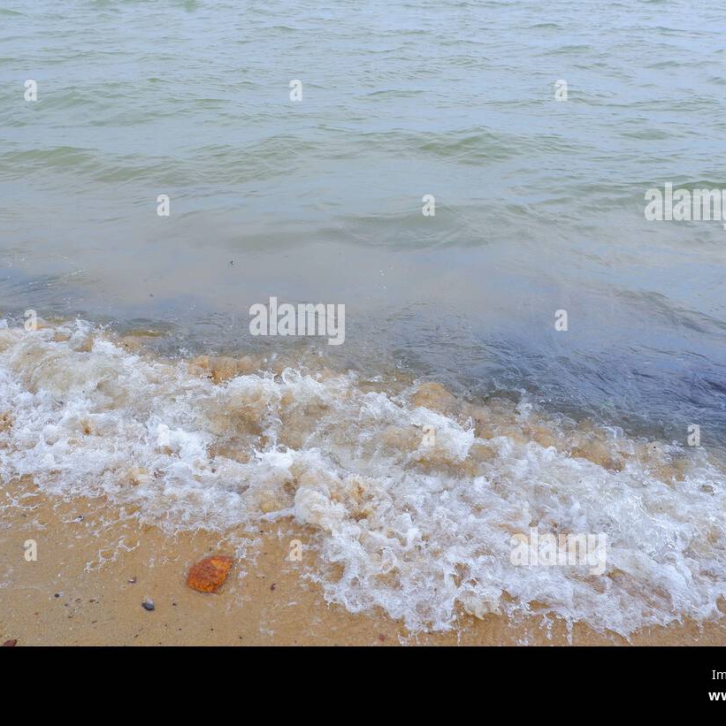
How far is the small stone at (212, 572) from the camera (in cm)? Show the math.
Edges: (186, 573), (230, 573)
True size ≈ 23.9 cm
Size in the image = 230 - 186 = 44 px
Focal length ≈ 670 px
Distance = focal length * true size / size in the image = 670 * 23.9 / 44 = 363.9 cm
